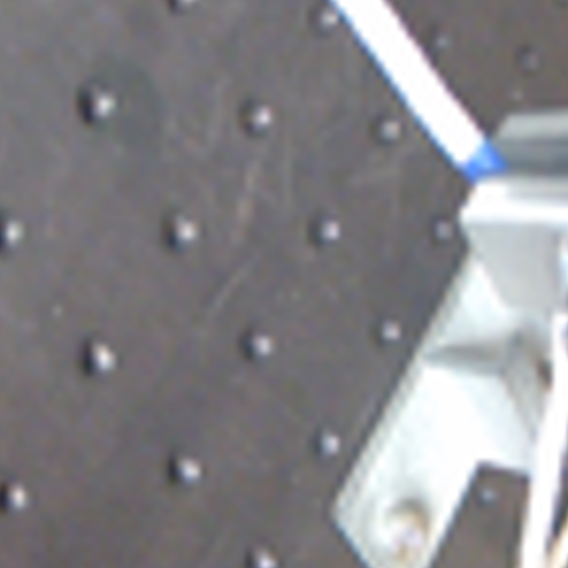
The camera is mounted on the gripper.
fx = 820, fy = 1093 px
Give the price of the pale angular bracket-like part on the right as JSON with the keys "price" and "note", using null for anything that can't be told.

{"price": null, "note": "The photo doesn't show what the part costs."}

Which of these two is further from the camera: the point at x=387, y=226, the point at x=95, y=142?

the point at x=387, y=226

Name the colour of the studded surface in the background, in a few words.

Dark brownish grey

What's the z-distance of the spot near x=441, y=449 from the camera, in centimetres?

19.8 cm

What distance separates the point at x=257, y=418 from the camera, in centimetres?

17.2 cm

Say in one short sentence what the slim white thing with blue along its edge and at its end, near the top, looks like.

It looks like a straight white strip or stick with a blue tip, though its exact purpose isn't clear.

